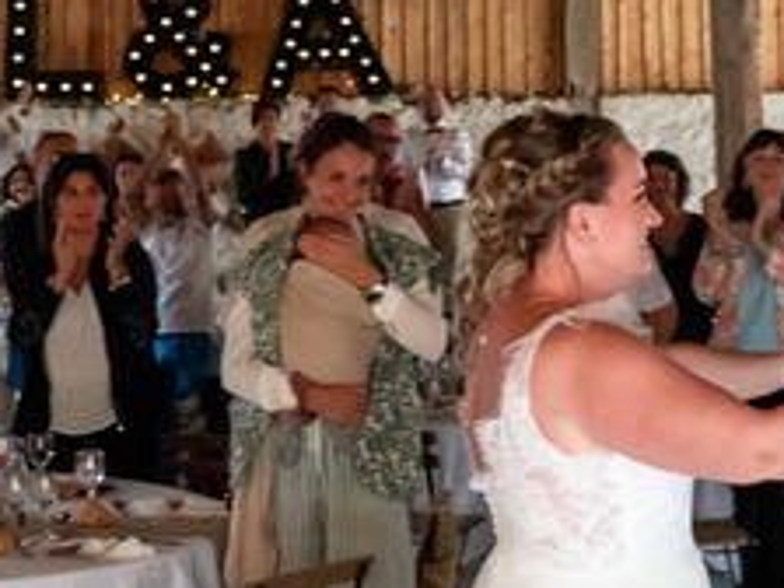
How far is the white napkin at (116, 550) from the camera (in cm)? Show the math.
Edges: (77, 550), (155, 548)
Actual size ~ 18.5 cm
Apparent size = sqrt((155 - 77)**2 + (550 - 548)**2) = 78 px
Focal length ~ 1810 px
Distance = focal length * actual size / apparent size = 1810 * 18.5 / 78 = 429.3 cm
